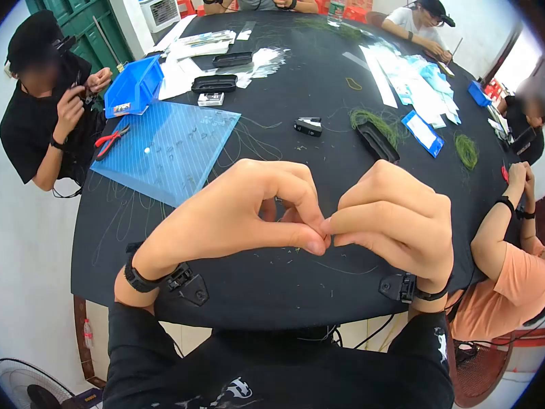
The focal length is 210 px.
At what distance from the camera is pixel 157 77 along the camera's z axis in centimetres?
41.8

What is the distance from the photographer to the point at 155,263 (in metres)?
0.131

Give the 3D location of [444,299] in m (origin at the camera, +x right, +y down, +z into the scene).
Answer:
(0.277, 0.150, 0.218)

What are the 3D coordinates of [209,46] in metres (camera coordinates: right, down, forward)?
(-0.190, -0.494, 0.487)

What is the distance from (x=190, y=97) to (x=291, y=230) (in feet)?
1.470

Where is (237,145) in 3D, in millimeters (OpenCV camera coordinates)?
(-66, -113, 385)

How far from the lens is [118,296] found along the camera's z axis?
205 millimetres

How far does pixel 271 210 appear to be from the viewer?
0.175 meters

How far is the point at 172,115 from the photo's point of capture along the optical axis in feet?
1.341

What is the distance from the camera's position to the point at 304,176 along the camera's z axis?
0.496 ft

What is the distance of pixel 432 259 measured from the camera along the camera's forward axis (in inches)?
3.70

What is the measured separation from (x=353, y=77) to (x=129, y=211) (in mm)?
647

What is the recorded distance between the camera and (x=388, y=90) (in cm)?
47.6

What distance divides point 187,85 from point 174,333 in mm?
1077

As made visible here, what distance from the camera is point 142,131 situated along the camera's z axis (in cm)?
39.3
